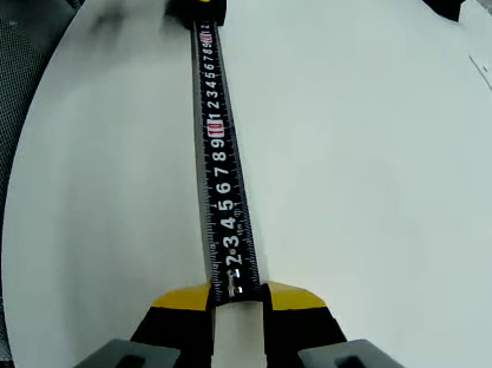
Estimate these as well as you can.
[request] How wide is the tape measure from the gripper's point of view?
[reply] 1.0 inches
